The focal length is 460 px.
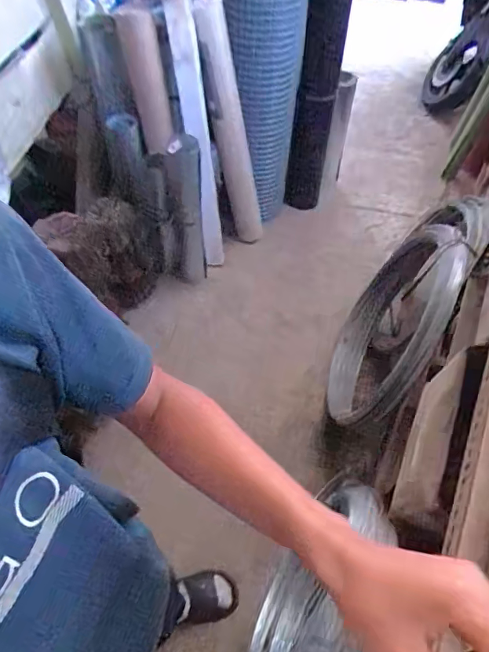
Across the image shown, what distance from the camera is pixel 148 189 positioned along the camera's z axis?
184.3 centimetres

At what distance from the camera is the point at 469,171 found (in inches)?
96.45

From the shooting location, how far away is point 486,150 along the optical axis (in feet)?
7.57

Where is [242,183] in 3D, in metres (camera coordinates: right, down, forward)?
(-0.009, -0.606, 1.983)

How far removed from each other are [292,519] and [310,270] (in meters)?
1.74

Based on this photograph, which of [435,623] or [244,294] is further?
[244,294]

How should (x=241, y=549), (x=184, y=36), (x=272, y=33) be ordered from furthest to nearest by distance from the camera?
(x=272, y=33) → (x=184, y=36) → (x=241, y=549)

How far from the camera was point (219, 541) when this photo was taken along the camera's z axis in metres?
1.31

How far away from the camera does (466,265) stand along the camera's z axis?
1.19 m

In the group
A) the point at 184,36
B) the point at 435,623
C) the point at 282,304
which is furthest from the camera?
the point at 282,304

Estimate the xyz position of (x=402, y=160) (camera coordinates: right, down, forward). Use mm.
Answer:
(899, -934, 2646)

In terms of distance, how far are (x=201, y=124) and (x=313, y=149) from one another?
650 mm

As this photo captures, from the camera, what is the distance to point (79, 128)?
72.25 inches

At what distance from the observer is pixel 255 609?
1207mm

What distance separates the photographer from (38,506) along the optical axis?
0.843ft

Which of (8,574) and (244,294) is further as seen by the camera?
(244,294)

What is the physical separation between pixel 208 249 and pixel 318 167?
66.7 centimetres

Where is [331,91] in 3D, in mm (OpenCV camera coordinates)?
(345, -930, 1870)

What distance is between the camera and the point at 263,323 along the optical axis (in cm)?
210.9

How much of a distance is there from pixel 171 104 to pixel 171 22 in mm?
234

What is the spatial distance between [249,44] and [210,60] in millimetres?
174

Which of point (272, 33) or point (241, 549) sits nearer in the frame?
point (241, 549)

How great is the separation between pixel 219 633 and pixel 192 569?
0.17 metres
